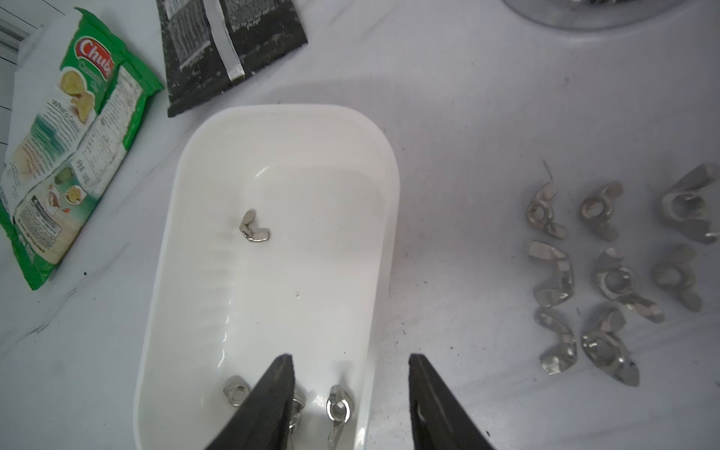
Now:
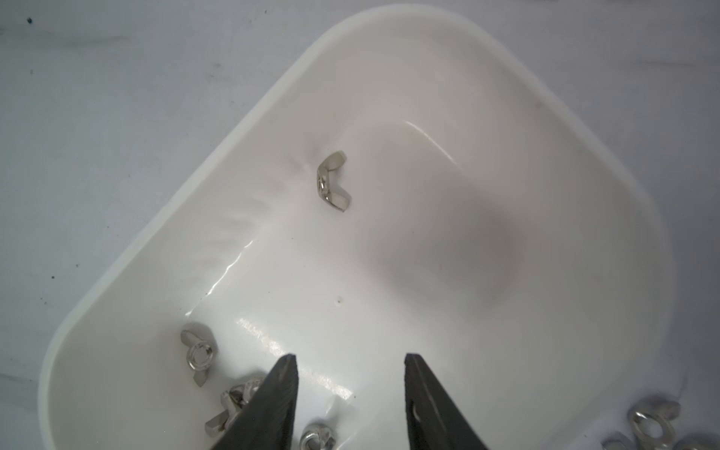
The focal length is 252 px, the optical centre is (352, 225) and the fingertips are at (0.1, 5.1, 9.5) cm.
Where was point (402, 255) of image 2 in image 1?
[318, 236]
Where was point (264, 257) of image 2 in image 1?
[243, 302]
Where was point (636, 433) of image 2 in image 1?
[534, 223]
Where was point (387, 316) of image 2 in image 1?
[333, 281]
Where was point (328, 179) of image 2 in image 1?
[250, 228]
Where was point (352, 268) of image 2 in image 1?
[295, 268]
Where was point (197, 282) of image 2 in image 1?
[214, 348]
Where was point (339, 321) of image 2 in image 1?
[308, 307]
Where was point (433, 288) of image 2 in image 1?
[348, 241]
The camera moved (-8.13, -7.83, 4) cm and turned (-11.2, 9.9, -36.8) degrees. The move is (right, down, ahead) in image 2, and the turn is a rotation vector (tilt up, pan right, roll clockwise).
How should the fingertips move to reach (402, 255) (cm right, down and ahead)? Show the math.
Same point in image 1: (318, 236)
Lens distortion: small
With the camera's turn undone = (318, 236) rotated by (11.2, -9.9, 36.8) degrees = (290, 151)
Shift in x = 290 - 402 = -112 px
Pixels from centre = 290 - 352 = -62 px
Depth = (focal length * move right - pixels from centre * move ahead) / shift = (252 * (-8.13) - (-62) * 4) / (-112) = (-2048.76 - (-248)) / (-112) = -1800.76 / (-112) = 16.1 cm
Right of the camera ~ 3.1 cm
Down from the camera ~ 1.8 cm
Offset = (right, down, depth) - fingertips = (3.1, 1.8, 16.1) - (0.1, 5.1, 9.5) = (3.0, -3.3, 6.6) cm
Is that point where the fingertips would close? no
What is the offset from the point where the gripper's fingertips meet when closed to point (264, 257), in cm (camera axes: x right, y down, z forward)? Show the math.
Same point in image 1: (243, 302)
Lens distortion: small
With the camera's turn undone = (243, 302) rotated by (11.2, -9.9, 36.8) degrees = (179, 158)
Shift in y = 158 - 257 = -99 px
Pixels from centre = 158 - 225 = -67 px
Depth = (focal length * move down - pixels from centre * move ahead) / shift = (252 * (-7.83) - (-67) * 4) / (-99) = (-1973.16 - (-268)) / (-99) = -1705.16 / (-99) = 17.2 cm
Right of the camera = (x - centre x) * depth / focal length = (264 - 352) * 17.2 / 252 = -6.0 cm
Down from the camera = (y - centre y) * depth / focal length = (257 - 225) * 17.2 / 252 = 2.2 cm
Offset = (right, down, depth) - fingertips = (-6.0, 2.2, 17.2) - (0.1, 5.1, 9.5) = (-6.1, -2.9, 7.7) cm
Is that point where the fingertips would close? no
